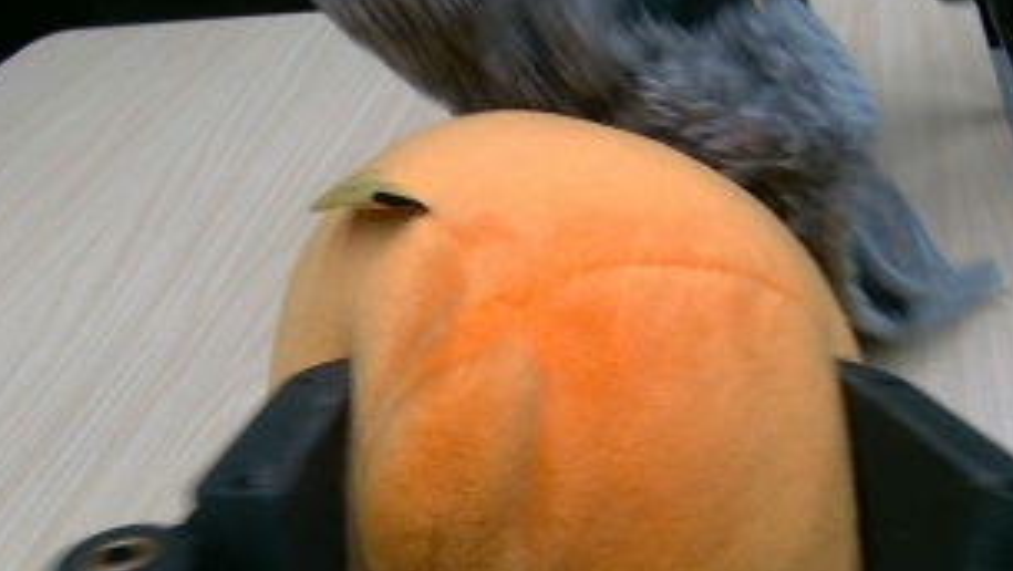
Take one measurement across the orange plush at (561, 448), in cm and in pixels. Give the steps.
True size ≈ 5.9 cm
Edges: (353, 475), (841, 412)
Size in the image = √((841 − 353)² + (475 − 412)²) = 492 px
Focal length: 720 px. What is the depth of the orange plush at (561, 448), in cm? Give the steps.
Depth = focal length × true size / size in the image = 720 × 5.9 / 492 = 8.6 cm
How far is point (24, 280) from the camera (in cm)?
31.3
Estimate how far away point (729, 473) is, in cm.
8.0
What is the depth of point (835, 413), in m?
0.09
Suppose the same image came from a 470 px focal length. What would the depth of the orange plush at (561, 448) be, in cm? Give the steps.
Depth = focal length × true size / size in the image = 470 × 5.9 / 492 = 5.6 cm
